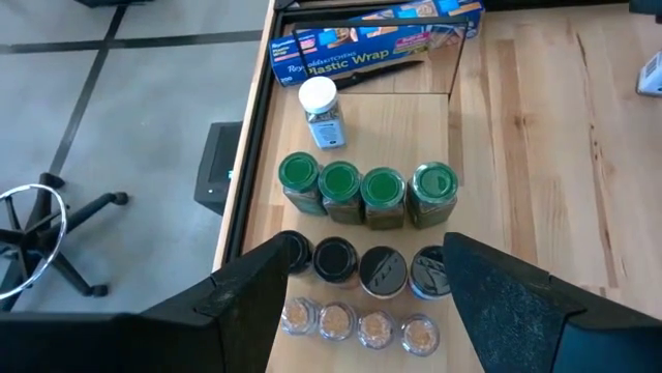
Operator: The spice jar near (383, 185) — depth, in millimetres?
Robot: 338 millimetres
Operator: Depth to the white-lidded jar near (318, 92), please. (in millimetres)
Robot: 392 millimetres
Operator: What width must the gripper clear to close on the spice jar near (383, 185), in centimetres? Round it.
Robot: 4 centimetres
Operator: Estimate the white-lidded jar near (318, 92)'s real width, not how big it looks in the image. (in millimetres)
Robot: 40 millimetres
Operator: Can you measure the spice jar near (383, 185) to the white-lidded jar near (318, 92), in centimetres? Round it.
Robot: 14 centimetres
